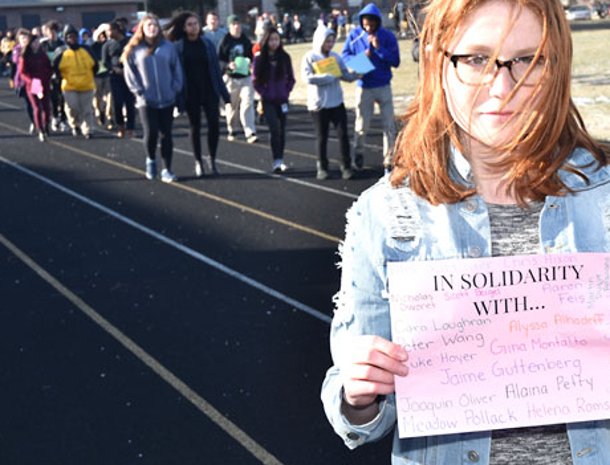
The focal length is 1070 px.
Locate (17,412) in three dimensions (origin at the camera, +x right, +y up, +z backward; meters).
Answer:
(-1.65, -1.04, -6.16)

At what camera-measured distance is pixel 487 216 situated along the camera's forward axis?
6.77 feet

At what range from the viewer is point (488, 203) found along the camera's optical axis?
2.11 metres

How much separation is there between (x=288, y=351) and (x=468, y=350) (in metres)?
5.04

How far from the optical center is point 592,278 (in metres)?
1.95

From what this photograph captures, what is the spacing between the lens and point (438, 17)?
6.74 ft

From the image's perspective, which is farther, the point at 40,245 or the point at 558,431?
the point at 40,245

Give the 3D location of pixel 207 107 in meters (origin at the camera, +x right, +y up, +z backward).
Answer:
(-1.27, 1.62, -13.93)

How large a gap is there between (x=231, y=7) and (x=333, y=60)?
2625 inches

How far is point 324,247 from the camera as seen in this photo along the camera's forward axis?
33.1 feet

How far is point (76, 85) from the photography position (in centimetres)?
1958

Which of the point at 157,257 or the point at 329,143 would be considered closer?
the point at 157,257

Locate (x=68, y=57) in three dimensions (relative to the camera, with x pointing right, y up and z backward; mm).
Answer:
(-4227, 3127, -19147)

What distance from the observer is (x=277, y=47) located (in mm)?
14574

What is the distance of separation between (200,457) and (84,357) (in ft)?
6.38

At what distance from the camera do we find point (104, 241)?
35.3 ft

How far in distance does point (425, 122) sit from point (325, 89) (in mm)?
11092

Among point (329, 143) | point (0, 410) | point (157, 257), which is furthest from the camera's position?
point (329, 143)

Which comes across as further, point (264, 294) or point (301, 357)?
point (264, 294)

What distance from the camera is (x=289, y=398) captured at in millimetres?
6182

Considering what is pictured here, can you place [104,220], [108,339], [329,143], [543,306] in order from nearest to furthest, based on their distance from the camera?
1. [543,306]
2. [108,339]
3. [104,220]
4. [329,143]

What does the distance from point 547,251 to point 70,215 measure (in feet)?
35.6

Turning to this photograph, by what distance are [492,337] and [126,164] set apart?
49.2ft
